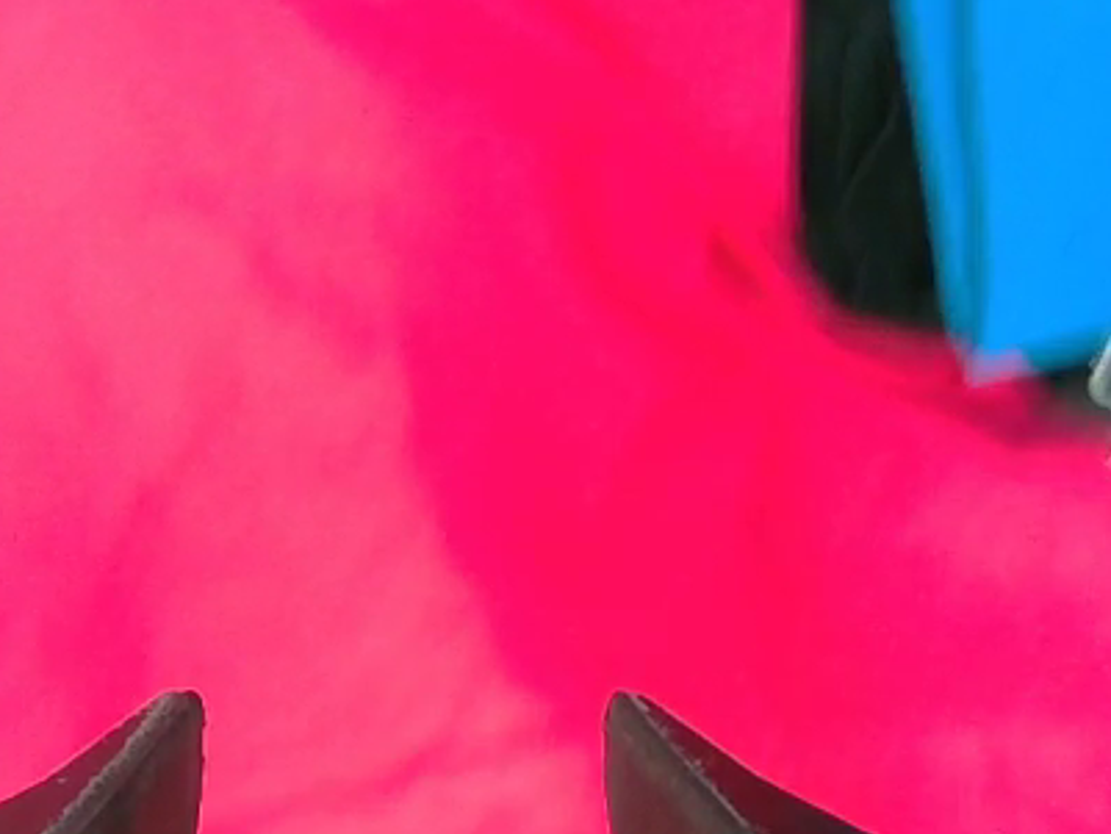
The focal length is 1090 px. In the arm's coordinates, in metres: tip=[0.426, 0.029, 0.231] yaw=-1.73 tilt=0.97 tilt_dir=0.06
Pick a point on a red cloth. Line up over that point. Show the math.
Red cloth: pixel (275, 308)
Where the gripper would land: (612, 678)
Offset right in the picture ≈ -0.118 m
Offset up in the picture ≈ 0.133 m
Picture right, in the arm's axes = (cos(yaw), sin(yaw)) = (cos(-1.73), sin(-1.73)) = (-0.159, -0.987)
Picture up, in the arm's axes = (-sin(yaw), cos(yaw)) = (0.987, -0.159)
Move = offset right * picture right + offset up * picture up = -0.118 * (-0.159, -0.987) + 0.133 * (0.987, -0.159) = (0.150, 0.095) m
Goal = tip + move = (0.426, 0.029) + (0.150, 0.095) = (0.576, 0.124) m
Distance to move = sqrt(0.150^2 + 0.095^2) = 0.178 m
Lined up already (within 0.02 m)? 0.178 >= 0.02, so no
